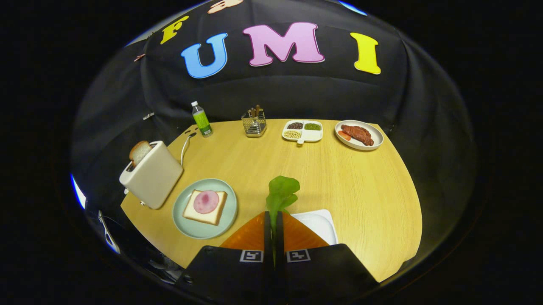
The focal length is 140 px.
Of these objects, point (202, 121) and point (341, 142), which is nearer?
point (341, 142)

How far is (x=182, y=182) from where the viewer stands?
407 millimetres

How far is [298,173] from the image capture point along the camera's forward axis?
1.267 feet

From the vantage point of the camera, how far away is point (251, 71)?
552 millimetres

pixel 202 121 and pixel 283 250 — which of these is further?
pixel 202 121

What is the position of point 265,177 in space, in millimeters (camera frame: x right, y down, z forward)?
(-29, 64, 391)

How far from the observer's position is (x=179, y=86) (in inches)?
24.88

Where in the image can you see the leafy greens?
(281, 192)

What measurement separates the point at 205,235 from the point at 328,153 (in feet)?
1.450

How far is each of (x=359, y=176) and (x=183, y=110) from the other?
3.626 ft

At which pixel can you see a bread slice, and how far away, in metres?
(211, 214), 0.285 metres

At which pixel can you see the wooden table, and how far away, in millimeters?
(360, 186), 314 millimeters

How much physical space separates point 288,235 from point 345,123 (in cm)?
55.7

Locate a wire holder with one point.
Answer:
[254,123]

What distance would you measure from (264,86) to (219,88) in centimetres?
26.4

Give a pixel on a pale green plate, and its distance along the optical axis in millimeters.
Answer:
[186, 224], 266 millimeters

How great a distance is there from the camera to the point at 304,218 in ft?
0.855

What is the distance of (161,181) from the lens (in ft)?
1.105

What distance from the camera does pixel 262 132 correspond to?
567 millimetres

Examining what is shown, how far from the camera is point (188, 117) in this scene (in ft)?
2.746

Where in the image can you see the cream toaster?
(153,174)

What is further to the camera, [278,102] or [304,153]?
[278,102]

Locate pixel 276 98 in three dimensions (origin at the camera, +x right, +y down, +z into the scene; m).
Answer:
(0.007, -0.346, 0.644)
